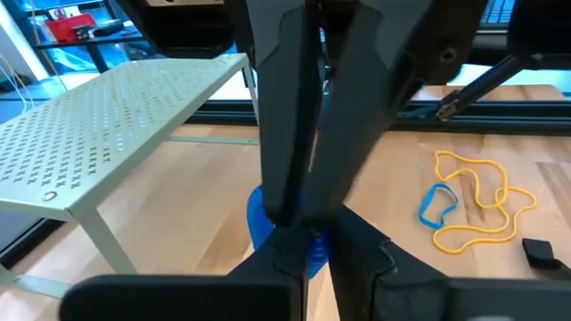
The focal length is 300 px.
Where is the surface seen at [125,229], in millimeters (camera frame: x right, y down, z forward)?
(-214, 93, 399)

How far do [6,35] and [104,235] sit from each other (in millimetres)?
4655

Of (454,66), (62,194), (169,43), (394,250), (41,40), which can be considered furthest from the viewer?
(41,40)

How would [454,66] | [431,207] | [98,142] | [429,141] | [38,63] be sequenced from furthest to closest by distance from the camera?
[38,63], [429,141], [431,207], [98,142], [454,66]

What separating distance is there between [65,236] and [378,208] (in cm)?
41.6

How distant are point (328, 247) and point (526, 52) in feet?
0.324

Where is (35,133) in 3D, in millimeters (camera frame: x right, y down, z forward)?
(-266, -28, 318)

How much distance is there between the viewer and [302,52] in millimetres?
74

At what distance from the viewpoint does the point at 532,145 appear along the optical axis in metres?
0.414

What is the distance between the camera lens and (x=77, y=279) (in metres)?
0.342

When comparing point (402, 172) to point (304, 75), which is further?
point (402, 172)

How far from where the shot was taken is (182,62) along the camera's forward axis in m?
0.450

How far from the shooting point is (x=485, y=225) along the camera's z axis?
31.9cm

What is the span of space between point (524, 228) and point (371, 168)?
0.184 metres

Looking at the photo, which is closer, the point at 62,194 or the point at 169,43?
the point at 169,43

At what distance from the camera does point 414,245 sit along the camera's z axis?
0.313 m

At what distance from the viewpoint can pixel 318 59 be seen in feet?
0.308

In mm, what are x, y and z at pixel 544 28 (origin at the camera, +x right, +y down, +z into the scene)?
(93, -47, 106)

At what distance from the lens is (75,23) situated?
6.814 feet

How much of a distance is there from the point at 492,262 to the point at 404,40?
1.000 ft

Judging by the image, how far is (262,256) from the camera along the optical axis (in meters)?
0.065

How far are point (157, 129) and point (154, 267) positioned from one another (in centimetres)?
16.6

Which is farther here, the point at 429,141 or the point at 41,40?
the point at 41,40
